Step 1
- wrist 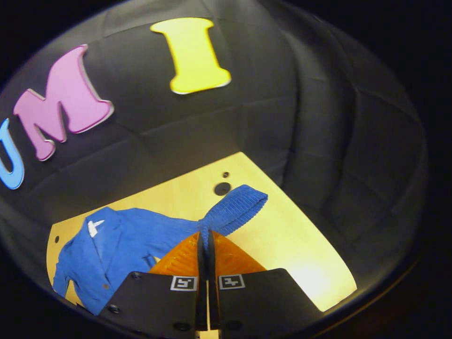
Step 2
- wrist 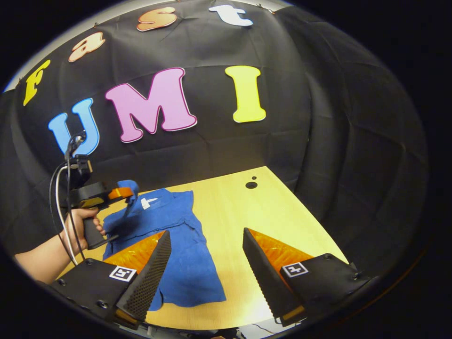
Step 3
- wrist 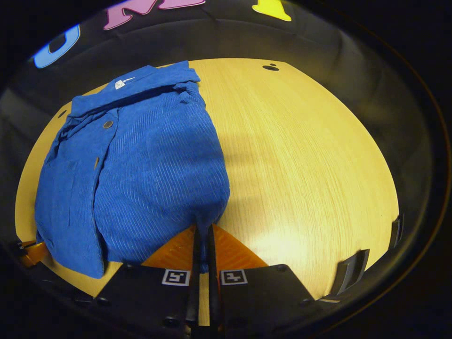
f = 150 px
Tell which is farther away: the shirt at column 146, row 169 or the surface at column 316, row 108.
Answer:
The surface at column 316, row 108
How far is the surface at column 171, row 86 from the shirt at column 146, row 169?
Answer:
22.3cm
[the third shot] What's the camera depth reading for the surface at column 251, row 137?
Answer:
20.9cm
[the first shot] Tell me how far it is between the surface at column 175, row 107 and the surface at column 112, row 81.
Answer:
19.3cm
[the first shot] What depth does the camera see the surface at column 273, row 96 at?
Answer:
44.9cm
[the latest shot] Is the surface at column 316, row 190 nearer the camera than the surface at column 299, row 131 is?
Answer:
Yes
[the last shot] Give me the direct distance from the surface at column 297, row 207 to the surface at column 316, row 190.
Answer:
4.1cm
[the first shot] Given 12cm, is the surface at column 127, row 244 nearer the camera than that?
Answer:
No
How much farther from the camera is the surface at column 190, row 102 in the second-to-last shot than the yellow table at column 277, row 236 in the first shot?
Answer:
24.3cm
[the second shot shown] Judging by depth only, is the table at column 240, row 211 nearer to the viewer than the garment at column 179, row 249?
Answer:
No
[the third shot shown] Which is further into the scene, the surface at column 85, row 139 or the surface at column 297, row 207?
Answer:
The surface at column 85, row 139
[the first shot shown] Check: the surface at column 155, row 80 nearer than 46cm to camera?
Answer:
Yes
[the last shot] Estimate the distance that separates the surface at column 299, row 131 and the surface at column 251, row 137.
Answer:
8.9cm
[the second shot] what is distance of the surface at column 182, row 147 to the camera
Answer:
65.8cm
